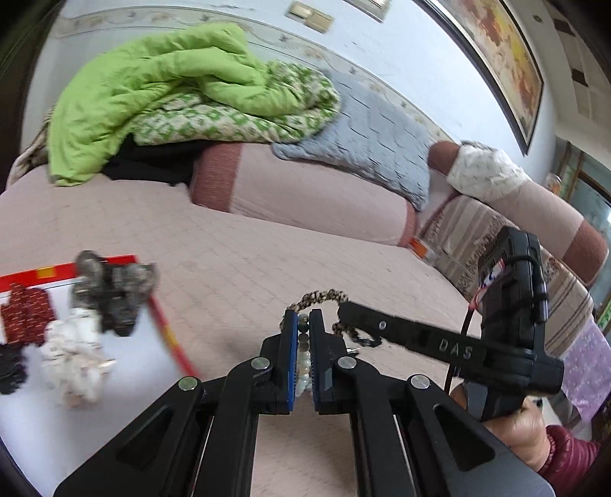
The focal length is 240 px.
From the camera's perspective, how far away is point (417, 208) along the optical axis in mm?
880

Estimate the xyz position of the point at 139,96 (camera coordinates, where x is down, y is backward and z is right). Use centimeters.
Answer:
(-37.5, -35.5, -38.8)

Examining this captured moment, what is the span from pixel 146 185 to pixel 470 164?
1121mm

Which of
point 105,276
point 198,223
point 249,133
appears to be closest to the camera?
point 105,276

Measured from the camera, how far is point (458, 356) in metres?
0.10

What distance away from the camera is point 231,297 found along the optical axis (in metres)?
0.31

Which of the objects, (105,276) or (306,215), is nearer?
(105,276)

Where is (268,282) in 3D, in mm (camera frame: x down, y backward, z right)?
(43, -378, -57)

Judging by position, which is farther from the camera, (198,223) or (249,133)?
(249,133)

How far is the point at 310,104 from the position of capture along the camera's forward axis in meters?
0.56

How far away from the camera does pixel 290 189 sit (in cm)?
60.9

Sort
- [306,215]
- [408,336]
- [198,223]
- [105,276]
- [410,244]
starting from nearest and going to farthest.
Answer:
1. [408,336]
2. [105,276]
3. [198,223]
4. [306,215]
5. [410,244]

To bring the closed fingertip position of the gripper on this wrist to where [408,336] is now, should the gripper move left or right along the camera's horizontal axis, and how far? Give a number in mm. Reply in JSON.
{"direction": "right", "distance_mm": 64}

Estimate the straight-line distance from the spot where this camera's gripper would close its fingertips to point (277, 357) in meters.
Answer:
0.05

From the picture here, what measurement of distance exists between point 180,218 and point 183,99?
1.091 feet

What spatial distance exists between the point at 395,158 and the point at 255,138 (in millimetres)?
495

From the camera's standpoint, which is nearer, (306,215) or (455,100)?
(306,215)

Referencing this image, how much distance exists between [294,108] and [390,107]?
442 millimetres

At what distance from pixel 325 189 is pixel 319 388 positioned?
63.2 cm

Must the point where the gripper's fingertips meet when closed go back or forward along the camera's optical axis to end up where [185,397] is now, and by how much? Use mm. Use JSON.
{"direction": "back", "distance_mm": 76}

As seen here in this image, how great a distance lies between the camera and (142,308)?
0.22 metres

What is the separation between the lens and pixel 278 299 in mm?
354

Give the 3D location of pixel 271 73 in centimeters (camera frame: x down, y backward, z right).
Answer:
(-55.8, -56.0, -10.0)

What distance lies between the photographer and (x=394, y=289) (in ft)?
1.75

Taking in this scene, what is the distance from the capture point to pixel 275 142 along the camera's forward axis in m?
0.57

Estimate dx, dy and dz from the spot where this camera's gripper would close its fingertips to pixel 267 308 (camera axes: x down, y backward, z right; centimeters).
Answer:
(4.0, -19.6, -5.2)

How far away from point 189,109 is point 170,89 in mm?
92
